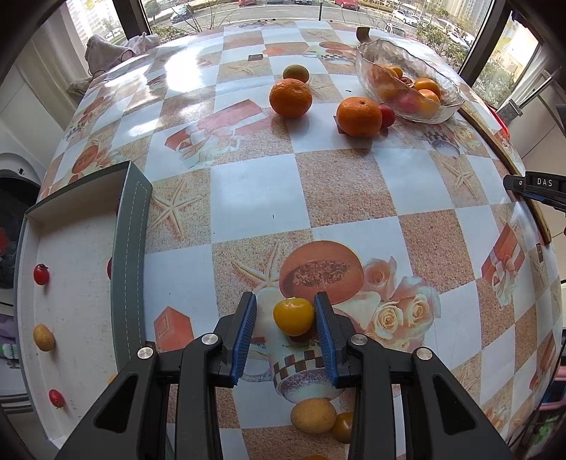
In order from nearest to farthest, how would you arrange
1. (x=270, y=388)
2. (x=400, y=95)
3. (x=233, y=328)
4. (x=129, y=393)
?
(x=129, y=393) → (x=233, y=328) → (x=270, y=388) → (x=400, y=95)

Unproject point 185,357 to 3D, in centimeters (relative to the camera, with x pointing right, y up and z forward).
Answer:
(-3.4, -4.0, 6.2)

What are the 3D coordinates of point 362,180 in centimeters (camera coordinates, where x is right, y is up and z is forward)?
(5.9, 4.6, 15.3)

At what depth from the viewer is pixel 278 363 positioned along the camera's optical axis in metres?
0.117

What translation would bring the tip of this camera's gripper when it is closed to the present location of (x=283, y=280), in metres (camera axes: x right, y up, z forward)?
(-0.001, 0.011, 0.001)

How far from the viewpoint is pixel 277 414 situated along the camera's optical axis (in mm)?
106

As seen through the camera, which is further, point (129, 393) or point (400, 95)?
point (400, 95)

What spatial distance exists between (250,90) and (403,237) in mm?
204

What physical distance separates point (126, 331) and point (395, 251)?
0.181 meters

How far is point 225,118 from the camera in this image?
174mm

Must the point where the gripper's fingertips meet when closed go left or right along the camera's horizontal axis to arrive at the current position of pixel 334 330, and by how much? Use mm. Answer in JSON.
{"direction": "right", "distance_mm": 20}

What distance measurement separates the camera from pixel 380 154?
0.162m

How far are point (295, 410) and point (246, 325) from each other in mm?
62

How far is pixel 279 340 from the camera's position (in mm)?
121

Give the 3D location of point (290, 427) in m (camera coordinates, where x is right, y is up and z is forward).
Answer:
(0.003, -0.119, 0.102)

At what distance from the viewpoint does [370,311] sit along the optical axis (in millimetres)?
125

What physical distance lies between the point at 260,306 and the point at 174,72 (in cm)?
33.3

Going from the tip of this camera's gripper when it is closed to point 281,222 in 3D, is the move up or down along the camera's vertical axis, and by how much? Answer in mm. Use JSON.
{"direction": "up", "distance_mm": 47}

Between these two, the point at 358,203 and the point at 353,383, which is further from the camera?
the point at 358,203

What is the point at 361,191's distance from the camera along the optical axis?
0.492 ft

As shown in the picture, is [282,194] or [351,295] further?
[282,194]

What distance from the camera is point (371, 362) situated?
0.202 ft

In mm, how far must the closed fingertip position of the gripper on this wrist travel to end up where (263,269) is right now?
22

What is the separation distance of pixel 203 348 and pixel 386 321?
4.32 inches

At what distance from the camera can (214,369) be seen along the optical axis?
2.48 inches

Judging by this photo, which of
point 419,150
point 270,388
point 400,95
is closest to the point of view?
point 270,388

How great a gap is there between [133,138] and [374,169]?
241 millimetres
